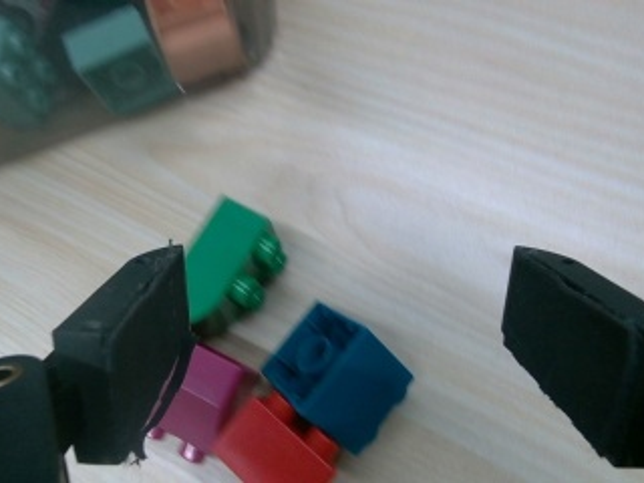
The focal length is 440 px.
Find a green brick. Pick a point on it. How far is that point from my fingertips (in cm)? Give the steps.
Where the fingertips would meet: pixel (341, 266), depth ≈ 11.2 cm
Green brick: pixel (111, 47), depth ≈ 16.6 cm
Ahead = object depth − fingertip depth = 16.6 − 11.2 = 5.4 cm
Right of the fingertips ≈ -8.3 cm
Down from the fingertips ≈ -8.1 cm
Straight-line distance = √(ahead² + right² + down²) = √(5.4² + (-8.3)² + (-8.1)²) = 12.8 cm
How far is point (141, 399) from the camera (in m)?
0.073
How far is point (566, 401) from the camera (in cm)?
7.7
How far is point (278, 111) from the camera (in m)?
0.198
